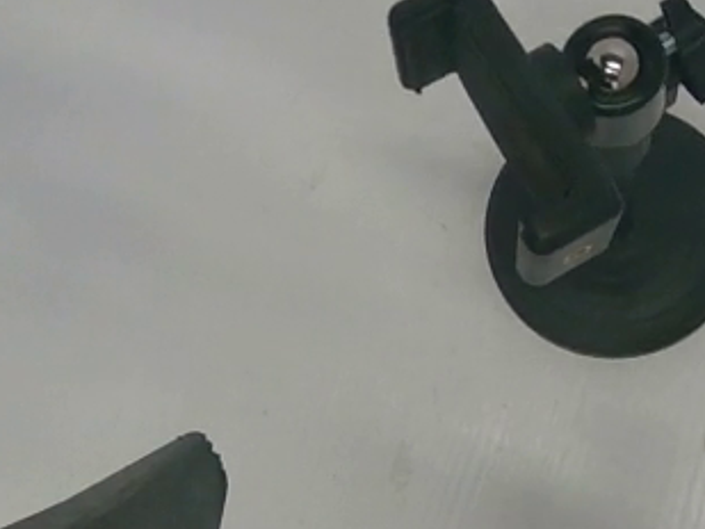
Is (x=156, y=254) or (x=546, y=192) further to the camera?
(x=156, y=254)

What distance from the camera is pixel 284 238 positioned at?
16.69 inches

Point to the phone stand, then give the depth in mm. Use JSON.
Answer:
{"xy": [608, 217], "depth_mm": 199}

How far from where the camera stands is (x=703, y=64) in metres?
0.238

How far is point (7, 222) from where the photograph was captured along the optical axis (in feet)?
1.525

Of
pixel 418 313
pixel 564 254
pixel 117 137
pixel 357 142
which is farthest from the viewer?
pixel 117 137

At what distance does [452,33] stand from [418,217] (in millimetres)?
190

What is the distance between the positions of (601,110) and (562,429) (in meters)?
0.190

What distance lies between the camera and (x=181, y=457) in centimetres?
13.3

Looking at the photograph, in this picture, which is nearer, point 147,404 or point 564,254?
point 564,254

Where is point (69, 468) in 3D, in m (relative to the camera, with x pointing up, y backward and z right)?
(-0.096, -0.428, -0.130)

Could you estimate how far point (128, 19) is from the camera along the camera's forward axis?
471mm

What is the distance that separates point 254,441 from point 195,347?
5.3 cm

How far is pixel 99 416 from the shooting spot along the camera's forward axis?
0.430 metres

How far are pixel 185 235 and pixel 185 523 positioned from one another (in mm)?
314

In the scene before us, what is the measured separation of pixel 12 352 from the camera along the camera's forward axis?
0.449 m

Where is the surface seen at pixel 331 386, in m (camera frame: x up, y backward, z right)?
(-0.055, -0.403, -0.009)

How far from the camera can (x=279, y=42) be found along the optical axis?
44.6cm
